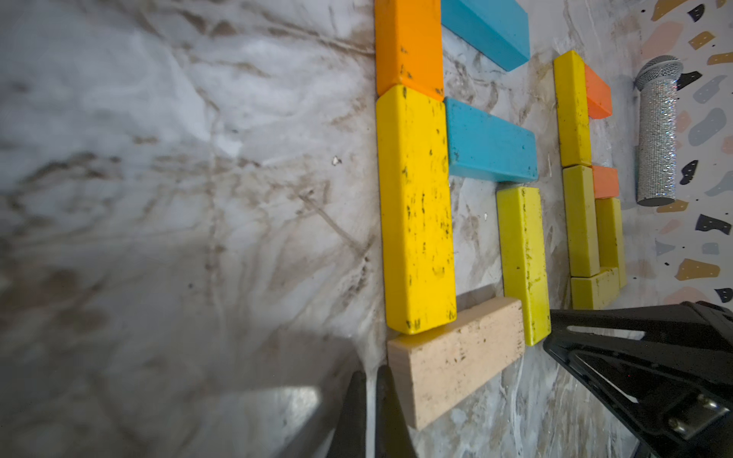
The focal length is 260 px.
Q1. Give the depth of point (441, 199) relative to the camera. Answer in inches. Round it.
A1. 4 inches

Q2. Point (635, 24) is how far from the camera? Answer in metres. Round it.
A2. 0.47 metres

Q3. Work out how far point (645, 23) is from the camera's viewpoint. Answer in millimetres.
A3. 541 millimetres

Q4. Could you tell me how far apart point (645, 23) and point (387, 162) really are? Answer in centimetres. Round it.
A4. 83 centimetres

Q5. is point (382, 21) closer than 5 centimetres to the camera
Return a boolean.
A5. false

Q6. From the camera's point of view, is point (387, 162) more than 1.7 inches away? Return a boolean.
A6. true

